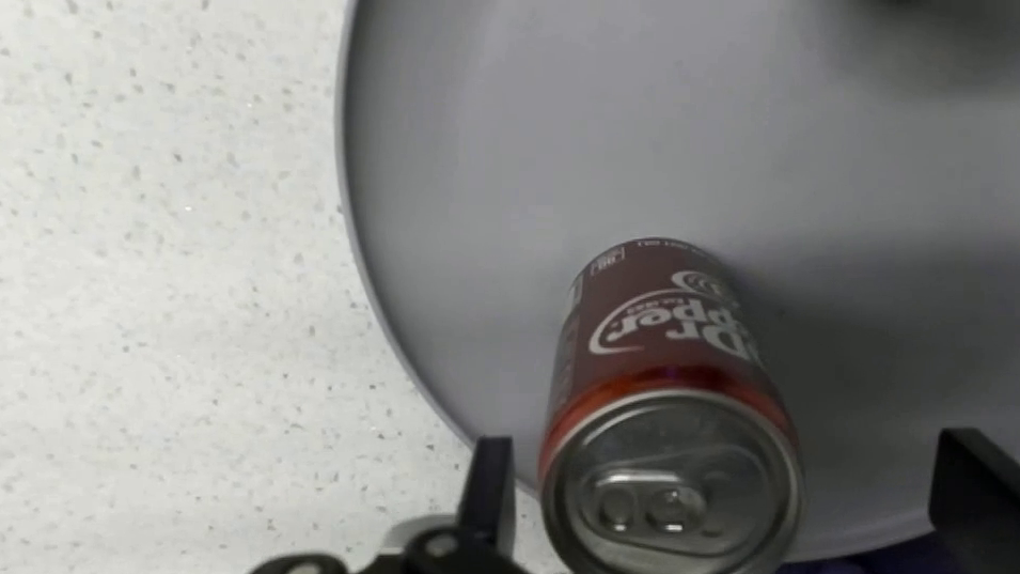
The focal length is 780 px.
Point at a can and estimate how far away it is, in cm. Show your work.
Location: (668, 461)
Endpoints: (542, 444), (780, 401)
Size in the image = sqrt((780 - 542)^2 + (444 - 401)^2) = 242 px
True size ≈ 4.9 cm
Distance from the camera = focal length * true size / size in the image = 780 * 4.9 / 242 = 15.8 cm
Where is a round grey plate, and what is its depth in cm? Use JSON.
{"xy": [952, 167], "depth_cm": 23.3}
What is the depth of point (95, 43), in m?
0.223
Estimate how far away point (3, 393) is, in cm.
26.8
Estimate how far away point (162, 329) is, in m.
0.258
